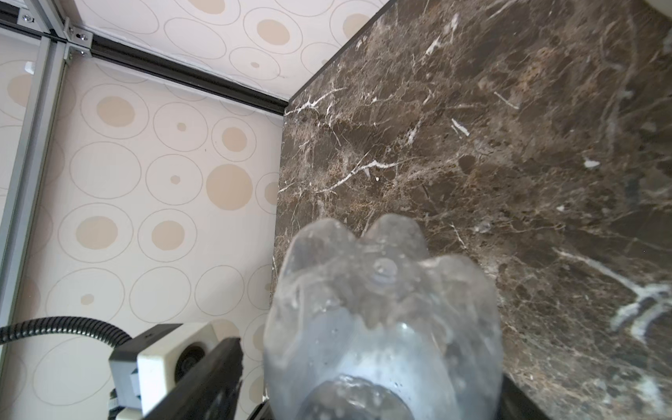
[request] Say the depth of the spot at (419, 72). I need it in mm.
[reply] 291 mm
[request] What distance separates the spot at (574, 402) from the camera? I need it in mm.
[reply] 163 mm
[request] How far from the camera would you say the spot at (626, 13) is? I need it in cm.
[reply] 15 cm
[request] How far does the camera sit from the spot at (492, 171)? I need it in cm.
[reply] 22 cm
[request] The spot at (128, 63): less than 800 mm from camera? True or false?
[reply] True
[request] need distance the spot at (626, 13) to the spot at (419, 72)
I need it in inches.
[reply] 7 in
